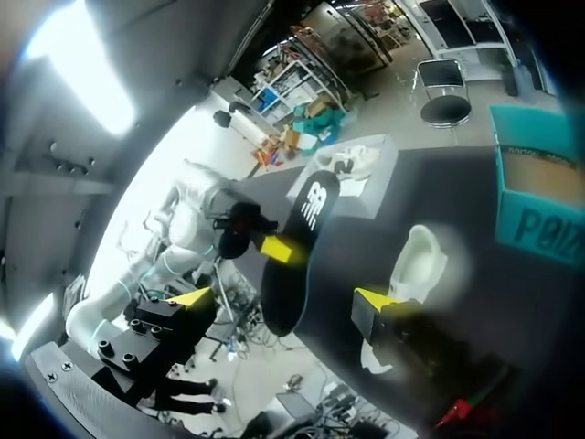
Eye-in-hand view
If I'm looking through this camera, how far away is point (x=335, y=309)?
A. 0.25m
B. 0.44m
C. 0.08m
D. 0.14m
B. 0.44m
For this photo, is point (x=448, y=167) or point (x=200, y=139) closer to the camera?
A. point (x=448, y=167)
B. point (x=200, y=139)
A. point (x=448, y=167)
What is the depth separation between point (x=303, y=65) and point (x=249, y=129), the farther of the two?
A. 3.69m
B. 0.76m
C. 2.18m
D. 1.29m
C. 2.18m
Give an estimate of the distance between point (x=448, y=167) and point (x=303, y=65).
A. 6.03m
B. 3.27m
B. 3.27m
Please report the distance between the lens and point (x=361, y=69).
A. 2.58m
B. 1.81m
C. 3.68m
D. 5.24m
C. 3.68m
